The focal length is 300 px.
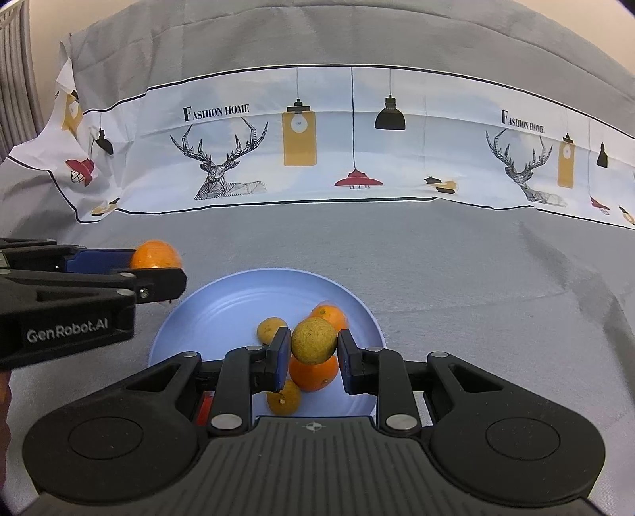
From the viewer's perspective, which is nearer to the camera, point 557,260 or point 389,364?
point 389,364

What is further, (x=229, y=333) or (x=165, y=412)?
(x=229, y=333)

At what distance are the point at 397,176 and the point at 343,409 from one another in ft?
1.355

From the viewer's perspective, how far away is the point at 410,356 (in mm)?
246

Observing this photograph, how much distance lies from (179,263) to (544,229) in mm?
501

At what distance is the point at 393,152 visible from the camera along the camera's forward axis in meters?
0.514

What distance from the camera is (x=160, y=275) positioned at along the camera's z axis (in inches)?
5.74

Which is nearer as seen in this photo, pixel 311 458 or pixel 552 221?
pixel 311 458

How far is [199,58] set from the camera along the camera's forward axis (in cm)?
41.4

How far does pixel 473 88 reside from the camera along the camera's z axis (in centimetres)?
43.3

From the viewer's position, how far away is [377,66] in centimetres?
43.5

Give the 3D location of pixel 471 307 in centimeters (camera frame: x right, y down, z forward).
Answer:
(16.6, 4.4, 28.2)

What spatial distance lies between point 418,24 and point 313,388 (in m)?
0.595

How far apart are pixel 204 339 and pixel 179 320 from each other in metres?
0.029

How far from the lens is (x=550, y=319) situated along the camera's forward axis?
258mm

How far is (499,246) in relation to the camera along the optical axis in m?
0.350

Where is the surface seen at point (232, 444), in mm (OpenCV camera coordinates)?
(-17, 35, 50)
